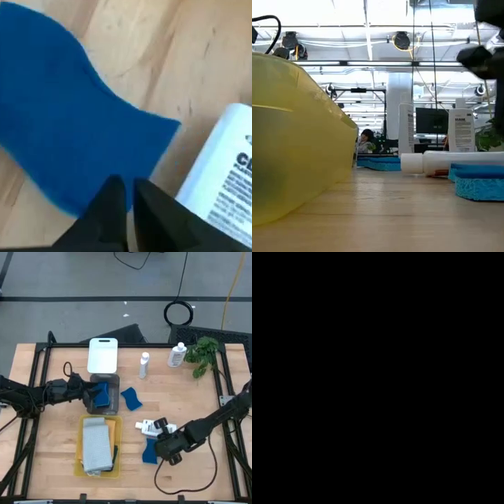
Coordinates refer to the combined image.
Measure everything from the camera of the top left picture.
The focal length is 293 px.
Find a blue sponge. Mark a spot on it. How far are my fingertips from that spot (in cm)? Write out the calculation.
Where the fingertips would meet: at (132, 187), depth ~ 10.9 cm
Blue sponge: at (40, 141), depth ~ 14.4 cm
Ahead = object depth - fingertip depth = 14.4 - 10.9 = 3.5 cm
Right of the fingertips ~ -4.2 cm
Down from the fingertips ~ -1.7 cm
Total distance = sqrt(ahead**2 + right**2 + down**2) = sqrt(3.5**2 + (-4.2)**2 + (-1.7)**2) = 5.7 cm
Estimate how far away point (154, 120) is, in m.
0.159
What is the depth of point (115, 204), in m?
0.079
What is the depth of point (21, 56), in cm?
14.2
